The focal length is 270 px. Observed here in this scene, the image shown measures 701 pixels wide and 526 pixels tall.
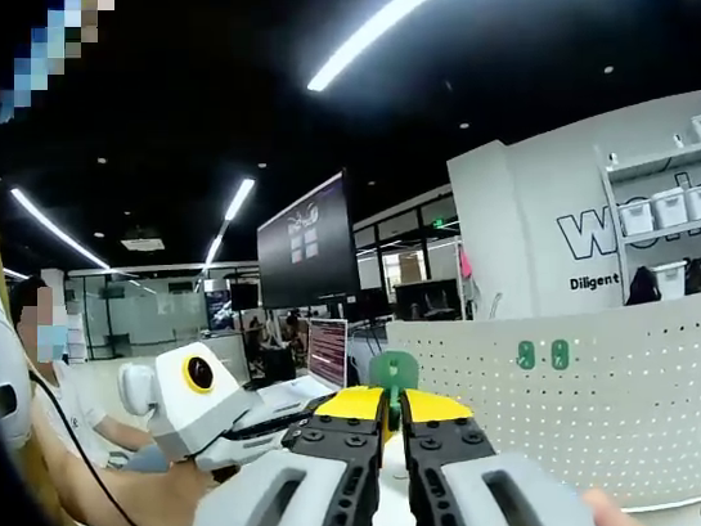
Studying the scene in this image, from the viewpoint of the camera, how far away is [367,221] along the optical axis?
5214 mm

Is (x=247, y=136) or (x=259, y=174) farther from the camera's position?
(x=259, y=174)

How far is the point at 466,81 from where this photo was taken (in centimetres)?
175.1

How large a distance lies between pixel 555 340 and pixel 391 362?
291mm

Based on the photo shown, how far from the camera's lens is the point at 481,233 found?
8.754 ft

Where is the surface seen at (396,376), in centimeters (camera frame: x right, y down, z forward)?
(2.1, 5.4, 12.0)

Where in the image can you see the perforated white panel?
(632,383)

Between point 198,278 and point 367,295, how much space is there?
4511 millimetres

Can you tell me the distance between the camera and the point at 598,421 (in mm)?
199

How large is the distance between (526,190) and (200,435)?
3.109 metres

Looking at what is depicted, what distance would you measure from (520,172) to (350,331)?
8.596 feet

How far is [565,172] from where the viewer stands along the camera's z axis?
199.9 cm

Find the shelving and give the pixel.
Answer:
(683, 223)

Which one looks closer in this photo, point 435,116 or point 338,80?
point 338,80

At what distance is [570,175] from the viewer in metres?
1.951

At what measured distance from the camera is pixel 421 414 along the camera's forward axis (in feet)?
0.266

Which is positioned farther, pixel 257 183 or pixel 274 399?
pixel 257 183

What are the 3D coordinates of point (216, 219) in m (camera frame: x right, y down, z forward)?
(-2.282, -0.723, 4.173)

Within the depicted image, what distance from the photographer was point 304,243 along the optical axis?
85.4 centimetres
